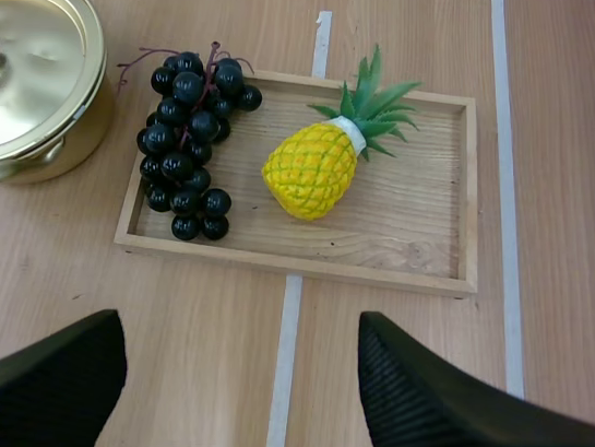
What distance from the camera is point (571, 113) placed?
36.9 centimetres

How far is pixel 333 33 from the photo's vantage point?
38.8cm

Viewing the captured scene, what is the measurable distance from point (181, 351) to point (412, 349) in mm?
249

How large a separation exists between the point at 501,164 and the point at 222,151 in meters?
0.23

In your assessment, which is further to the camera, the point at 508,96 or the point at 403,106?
the point at 508,96

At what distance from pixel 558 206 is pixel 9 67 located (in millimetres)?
425

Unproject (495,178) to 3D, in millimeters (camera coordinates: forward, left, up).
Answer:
(350, -163, 37)

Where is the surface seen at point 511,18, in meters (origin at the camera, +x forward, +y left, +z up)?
(0.397, -0.203, 0.195)

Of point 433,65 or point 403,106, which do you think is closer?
point 403,106

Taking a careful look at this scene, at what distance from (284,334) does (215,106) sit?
6.96 inches

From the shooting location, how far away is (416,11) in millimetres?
397

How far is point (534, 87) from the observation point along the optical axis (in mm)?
376

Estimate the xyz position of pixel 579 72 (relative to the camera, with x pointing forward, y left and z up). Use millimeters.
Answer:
(381, -256, 137)

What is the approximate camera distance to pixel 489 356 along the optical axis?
31.0 cm

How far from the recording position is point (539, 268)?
329 mm

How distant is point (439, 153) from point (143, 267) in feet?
0.82

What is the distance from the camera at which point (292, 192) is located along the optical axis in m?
0.28

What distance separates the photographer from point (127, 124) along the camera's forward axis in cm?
35.6

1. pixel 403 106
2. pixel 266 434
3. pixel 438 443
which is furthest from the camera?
pixel 403 106

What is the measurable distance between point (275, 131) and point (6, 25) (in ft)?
0.69

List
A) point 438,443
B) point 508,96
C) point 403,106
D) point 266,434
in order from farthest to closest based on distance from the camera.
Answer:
point 508,96, point 403,106, point 266,434, point 438,443

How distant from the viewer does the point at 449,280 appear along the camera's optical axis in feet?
0.99

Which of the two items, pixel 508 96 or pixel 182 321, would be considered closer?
pixel 182 321
